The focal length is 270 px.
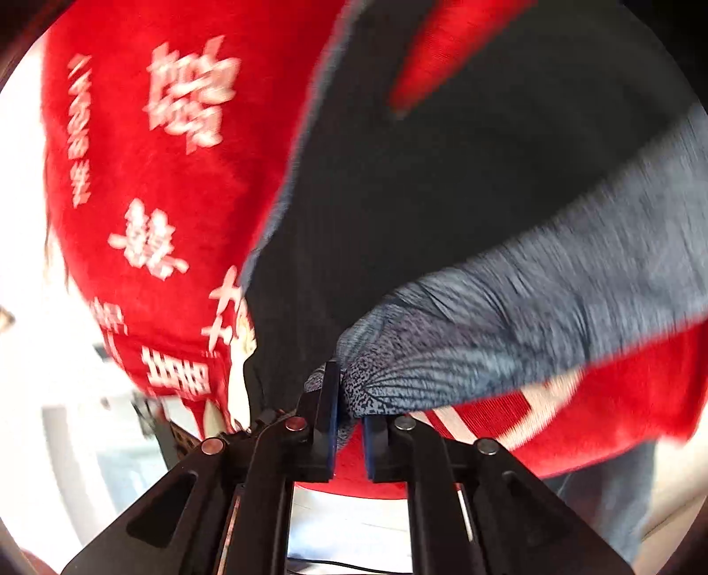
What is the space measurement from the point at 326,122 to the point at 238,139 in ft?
0.51

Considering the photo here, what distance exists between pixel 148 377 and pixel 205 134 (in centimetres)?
122.1

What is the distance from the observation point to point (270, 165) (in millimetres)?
387

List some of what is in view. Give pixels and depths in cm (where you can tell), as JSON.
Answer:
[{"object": "red blanket", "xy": [146, 177], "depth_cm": 33.4}, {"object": "grey band", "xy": [509, 319]}]

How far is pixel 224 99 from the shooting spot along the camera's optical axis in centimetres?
26.1

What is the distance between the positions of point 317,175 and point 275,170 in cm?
16.0

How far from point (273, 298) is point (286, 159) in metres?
0.22

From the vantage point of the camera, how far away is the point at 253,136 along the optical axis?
1.080 feet

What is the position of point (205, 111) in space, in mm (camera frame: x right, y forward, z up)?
(-200, 269, 261)

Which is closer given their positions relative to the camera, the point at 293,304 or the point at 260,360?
the point at 293,304

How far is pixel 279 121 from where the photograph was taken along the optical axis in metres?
0.32

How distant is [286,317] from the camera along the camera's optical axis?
369 millimetres

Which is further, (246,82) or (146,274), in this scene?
(146,274)

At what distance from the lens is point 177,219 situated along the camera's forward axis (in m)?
0.42

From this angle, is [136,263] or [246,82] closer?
[246,82]

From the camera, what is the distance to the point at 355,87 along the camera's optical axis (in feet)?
0.68

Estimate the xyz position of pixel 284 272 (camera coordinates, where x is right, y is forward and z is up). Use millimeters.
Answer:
(-92, 372, 38)

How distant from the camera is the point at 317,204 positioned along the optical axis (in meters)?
0.28
